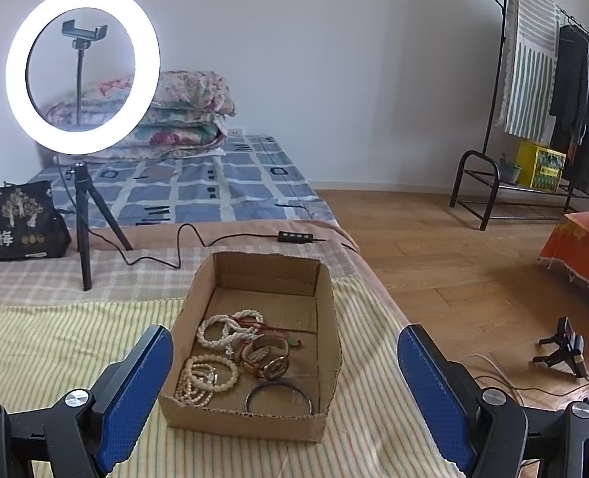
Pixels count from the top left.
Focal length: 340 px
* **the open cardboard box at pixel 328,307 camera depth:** 41.9 cm
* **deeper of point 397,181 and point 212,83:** point 397,181
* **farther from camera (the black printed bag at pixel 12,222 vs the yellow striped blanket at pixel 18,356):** the black printed bag
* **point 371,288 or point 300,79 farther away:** point 300,79
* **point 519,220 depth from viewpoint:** 183.5 cm
